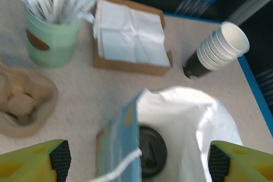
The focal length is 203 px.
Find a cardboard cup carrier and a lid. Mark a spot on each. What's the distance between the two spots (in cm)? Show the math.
Cardboard cup carrier: pixel (10, 92), depth ≈ 36.3 cm
Lid: pixel (152, 152), depth ≈ 33.7 cm
Offset across the image ≈ 27.3 cm
Depth offset = 36.3 − 33.7 = 2.6 cm
Total distance = √(offset across the image² + depth offset²) = √(27.3² + 2.6²) = 27.4 cm
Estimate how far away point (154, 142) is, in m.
0.347
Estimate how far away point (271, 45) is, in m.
0.734
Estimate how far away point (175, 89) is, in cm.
25.3
